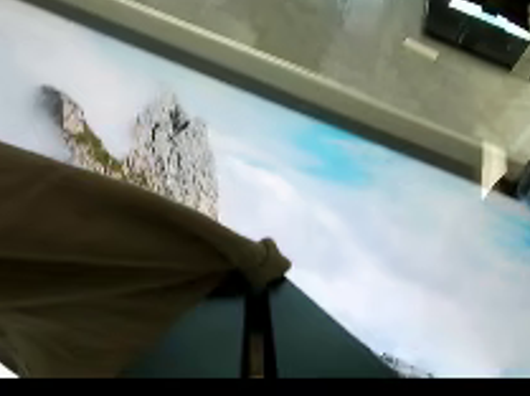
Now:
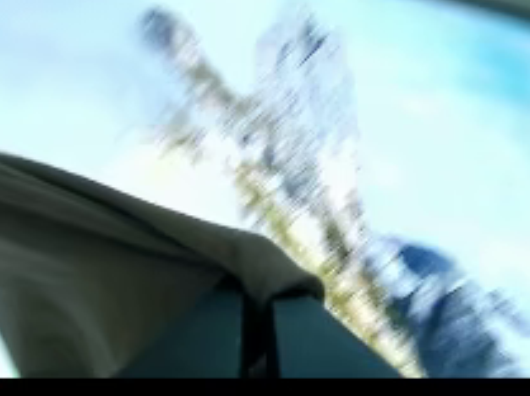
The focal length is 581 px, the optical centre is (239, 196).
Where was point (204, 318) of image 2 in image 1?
on the gripper
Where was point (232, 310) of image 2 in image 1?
on the gripper
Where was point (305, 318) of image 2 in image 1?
on the gripper
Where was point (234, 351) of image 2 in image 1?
on the gripper
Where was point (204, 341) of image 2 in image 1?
on the gripper
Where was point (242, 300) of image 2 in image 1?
on the gripper
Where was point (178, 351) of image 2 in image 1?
on the gripper
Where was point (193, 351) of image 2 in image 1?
on the gripper
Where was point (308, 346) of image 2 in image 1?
on the gripper
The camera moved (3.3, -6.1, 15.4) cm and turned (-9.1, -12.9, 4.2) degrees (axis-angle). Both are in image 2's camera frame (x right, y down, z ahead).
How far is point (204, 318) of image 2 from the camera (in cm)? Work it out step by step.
Same point in image 1: it moves with the camera, so can't triangulate
Estimated depth ~ 12.5 cm
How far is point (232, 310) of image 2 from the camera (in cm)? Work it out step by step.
Same point in image 1: it moves with the camera, so can't triangulate
Estimated depth ~ 13.0 cm
